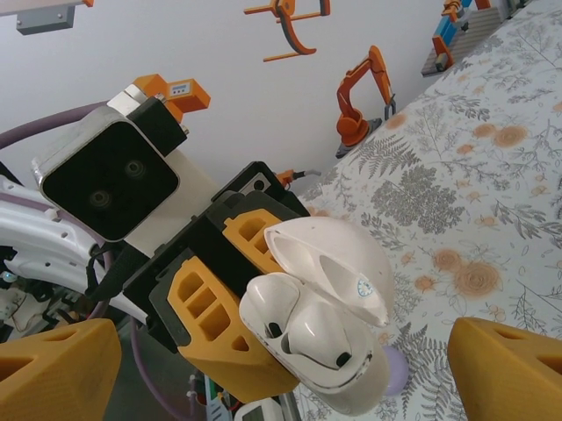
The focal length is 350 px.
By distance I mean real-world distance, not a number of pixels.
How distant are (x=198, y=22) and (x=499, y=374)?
641mm

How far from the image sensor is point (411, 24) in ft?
2.21

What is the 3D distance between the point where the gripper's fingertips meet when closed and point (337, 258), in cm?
2.8

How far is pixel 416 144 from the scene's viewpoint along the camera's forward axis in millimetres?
577

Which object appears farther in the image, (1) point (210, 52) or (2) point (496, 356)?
(1) point (210, 52)

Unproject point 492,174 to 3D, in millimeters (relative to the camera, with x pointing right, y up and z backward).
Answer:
(275, 47, -449)

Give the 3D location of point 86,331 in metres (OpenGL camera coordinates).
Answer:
(-0.046, -0.029, -0.081)

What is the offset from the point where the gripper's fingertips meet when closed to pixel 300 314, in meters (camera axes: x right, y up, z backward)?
(0.005, 0.002, -0.011)

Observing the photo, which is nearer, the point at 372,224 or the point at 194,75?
the point at 372,224

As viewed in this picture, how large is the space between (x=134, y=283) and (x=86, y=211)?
0.04m

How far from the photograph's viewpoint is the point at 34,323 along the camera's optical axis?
3.687 ft

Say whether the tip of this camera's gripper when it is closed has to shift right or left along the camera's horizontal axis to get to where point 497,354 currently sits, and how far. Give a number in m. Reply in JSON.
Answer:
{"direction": "right", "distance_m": 0.046}

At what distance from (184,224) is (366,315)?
4.90 inches

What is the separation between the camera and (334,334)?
0.322ft

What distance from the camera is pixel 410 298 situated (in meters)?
0.41

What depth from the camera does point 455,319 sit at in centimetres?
36.5

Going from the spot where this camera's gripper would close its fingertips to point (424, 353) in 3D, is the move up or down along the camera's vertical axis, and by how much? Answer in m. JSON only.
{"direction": "down", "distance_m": 0.117}

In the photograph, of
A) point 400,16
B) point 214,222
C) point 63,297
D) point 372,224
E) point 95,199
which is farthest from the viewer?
point 63,297

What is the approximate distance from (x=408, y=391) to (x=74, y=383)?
14.03 inches

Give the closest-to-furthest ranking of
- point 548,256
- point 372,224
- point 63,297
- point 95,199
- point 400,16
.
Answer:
1. point 95,199
2. point 548,256
3. point 372,224
4. point 400,16
5. point 63,297

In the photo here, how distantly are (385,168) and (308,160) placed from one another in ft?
0.69

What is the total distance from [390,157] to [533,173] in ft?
0.73

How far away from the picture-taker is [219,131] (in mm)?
675

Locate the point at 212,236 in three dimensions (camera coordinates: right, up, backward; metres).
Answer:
(-0.037, -0.014, -0.185)

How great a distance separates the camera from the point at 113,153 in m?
0.16

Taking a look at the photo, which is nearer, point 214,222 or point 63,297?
point 214,222

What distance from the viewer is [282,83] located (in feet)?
2.18
